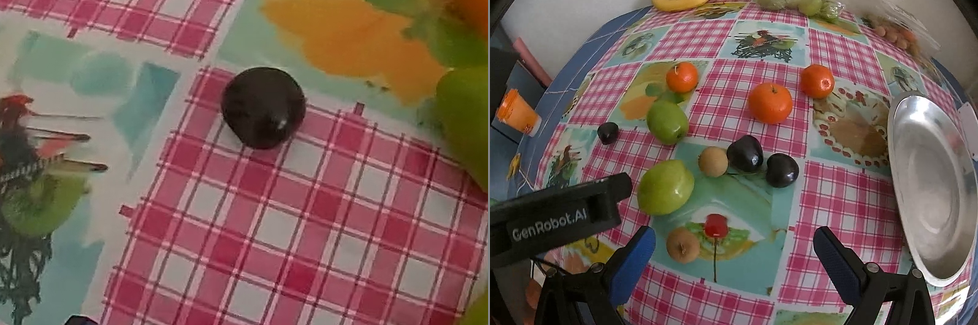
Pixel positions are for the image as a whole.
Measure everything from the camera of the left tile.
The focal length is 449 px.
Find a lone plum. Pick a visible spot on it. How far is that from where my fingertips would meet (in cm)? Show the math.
Where the fingertips would meet: pixel (285, 304), depth: about 13.1 cm
Lone plum: pixel (263, 106), depth: about 13.7 cm
Forward = object depth - fingertip depth = 13.7 - 13.1 = 0.6 cm
Right of the fingertips: about -0.7 cm
Down from the fingertips: about -6.0 cm
Straight-line distance = sqrt(forward^2 + right^2 + down^2) = sqrt(0.6^2 + (-0.7)^2 + (-6.0)^2) = 6.1 cm
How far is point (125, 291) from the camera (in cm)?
14.3
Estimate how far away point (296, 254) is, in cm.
14.7
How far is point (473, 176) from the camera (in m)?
0.14
